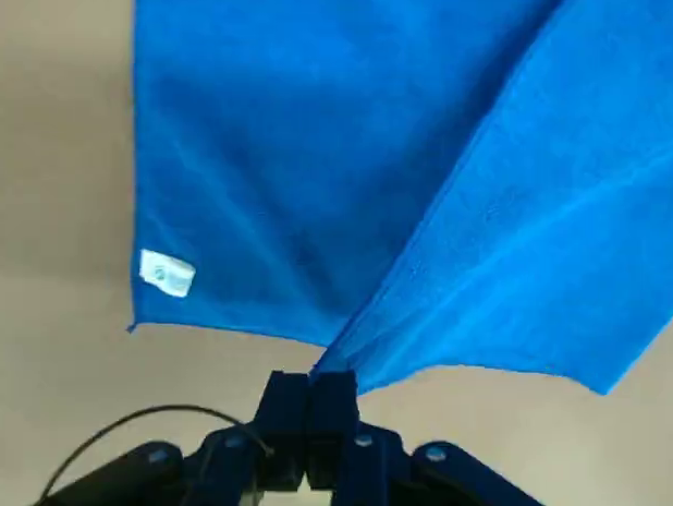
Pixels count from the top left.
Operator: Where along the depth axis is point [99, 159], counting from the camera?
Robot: The z-distance from the camera to point [99, 159] is 23.3 centimeters.
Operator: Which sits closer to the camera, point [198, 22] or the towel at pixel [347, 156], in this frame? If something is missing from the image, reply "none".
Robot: Of the towel at pixel [347, 156] and point [198, 22], the one nearer the lens is point [198, 22].
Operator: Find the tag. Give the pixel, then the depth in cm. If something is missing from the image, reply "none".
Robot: [166, 274], 26.4 centimeters
